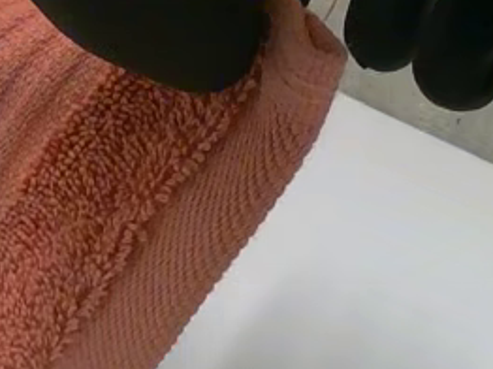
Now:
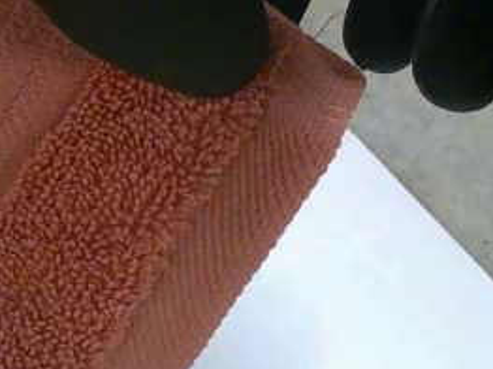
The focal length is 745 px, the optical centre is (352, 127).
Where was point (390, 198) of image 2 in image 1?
[351, 114]
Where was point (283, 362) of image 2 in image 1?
[281, 247]
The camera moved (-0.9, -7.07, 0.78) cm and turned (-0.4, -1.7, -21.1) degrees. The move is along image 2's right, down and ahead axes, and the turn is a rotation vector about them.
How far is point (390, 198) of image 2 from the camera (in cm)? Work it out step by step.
In image 1: (351, 114)
Lens distortion: small
Corrected for the turn = (351, 114) rotated by (0.4, 1.7, 21.1) degrees = (378, 113)
Shift in y = 113 - 198 = -85 px
Pixels from centre = 113 - 127 = -14 px
Depth = (focal length * move down - pixels from centre * move ahead) / shift = (745 * (-7.07) - (-14) * 0.78) / (-85) = (-5267.15 - (-10.92)) / (-85) = -5256.23 / (-85) = 61.8 cm
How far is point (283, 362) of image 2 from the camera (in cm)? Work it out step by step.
In image 1: (281, 247)
Lens distortion: small
Corrected for the turn = (281, 247) rotated by (0.4, 1.7, 21.1) degrees = (266, 212)
Shift in y = 212 - 362 = -150 px
Pixels from centre = 212 - 127 = 85 px
Depth = (focal length * move down - pixels from centre * move ahead) / shift = (745 * (-7.07) - 85 * 0.78) / (-150) = (-5267.15 - 66.3) / (-150) = -5333.45 / (-150) = 35.6 cm
